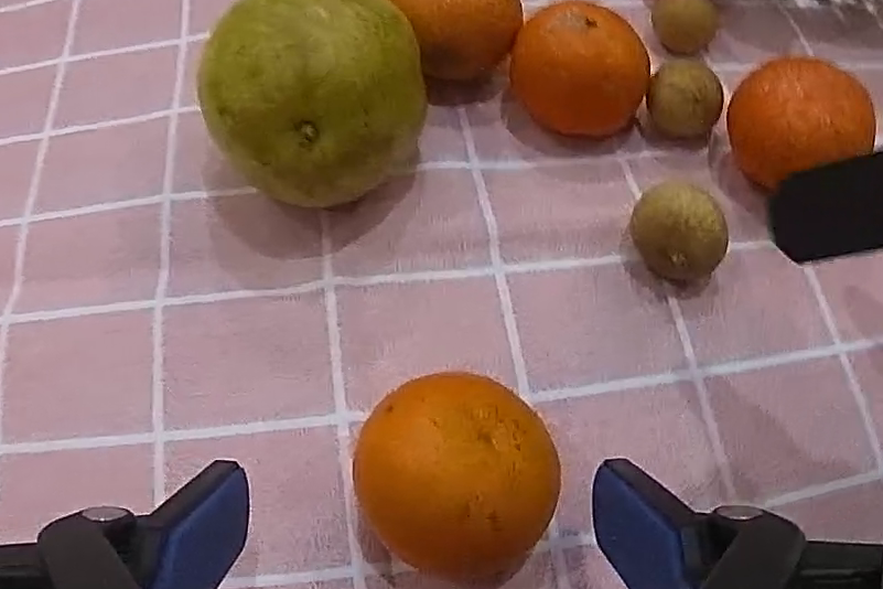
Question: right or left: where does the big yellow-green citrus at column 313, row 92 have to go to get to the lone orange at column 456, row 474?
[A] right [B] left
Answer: A

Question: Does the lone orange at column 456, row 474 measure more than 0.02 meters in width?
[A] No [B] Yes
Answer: B

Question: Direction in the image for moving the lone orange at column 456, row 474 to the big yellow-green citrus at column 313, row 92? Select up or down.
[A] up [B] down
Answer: A

